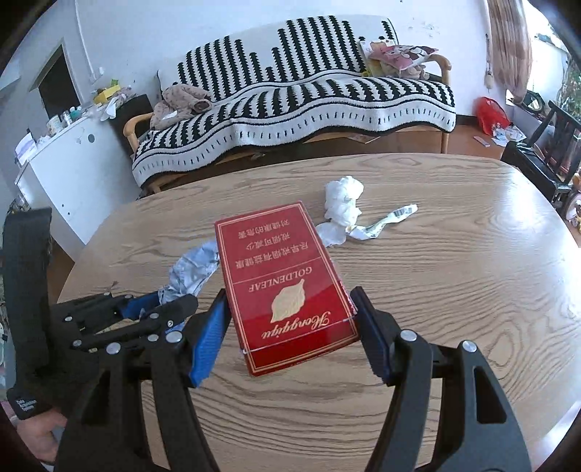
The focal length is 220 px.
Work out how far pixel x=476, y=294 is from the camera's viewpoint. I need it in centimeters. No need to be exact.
18 cm
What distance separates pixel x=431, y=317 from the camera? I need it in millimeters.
183 mm
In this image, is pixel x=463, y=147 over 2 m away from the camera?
No
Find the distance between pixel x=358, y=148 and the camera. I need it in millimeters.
1342 mm
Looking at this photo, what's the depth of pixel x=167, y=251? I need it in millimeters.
337 mm
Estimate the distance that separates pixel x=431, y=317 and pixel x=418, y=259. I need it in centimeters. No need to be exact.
7 cm
